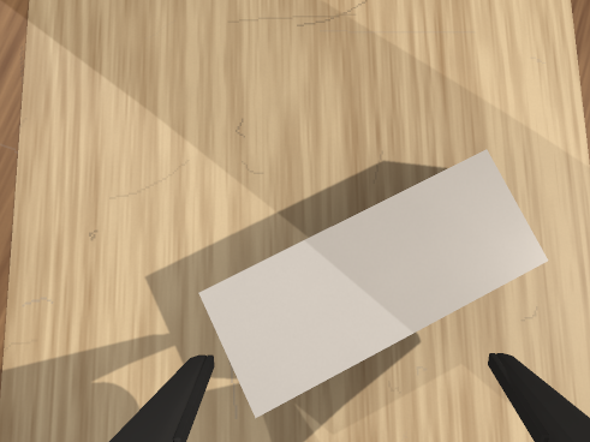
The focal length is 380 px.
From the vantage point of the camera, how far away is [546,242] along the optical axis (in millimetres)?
137

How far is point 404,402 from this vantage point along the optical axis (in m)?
0.136

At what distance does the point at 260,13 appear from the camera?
0.147 metres

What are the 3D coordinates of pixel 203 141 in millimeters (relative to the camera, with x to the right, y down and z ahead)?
(-34, -31, 145)

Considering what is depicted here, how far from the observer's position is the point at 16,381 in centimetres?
14.2

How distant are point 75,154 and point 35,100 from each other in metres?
0.026

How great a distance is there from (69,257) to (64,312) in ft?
0.064

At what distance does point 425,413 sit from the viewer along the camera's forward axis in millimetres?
135

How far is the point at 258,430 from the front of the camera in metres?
0.137

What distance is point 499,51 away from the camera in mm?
142

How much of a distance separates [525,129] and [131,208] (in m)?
0.154

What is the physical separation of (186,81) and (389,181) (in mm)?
88

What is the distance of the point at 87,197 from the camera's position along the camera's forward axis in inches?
5.71

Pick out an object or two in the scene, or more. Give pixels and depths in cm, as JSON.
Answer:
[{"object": "block", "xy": [370, 281], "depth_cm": 11.0}]

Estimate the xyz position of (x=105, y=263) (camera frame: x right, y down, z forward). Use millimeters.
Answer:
(-68, 15, 143)
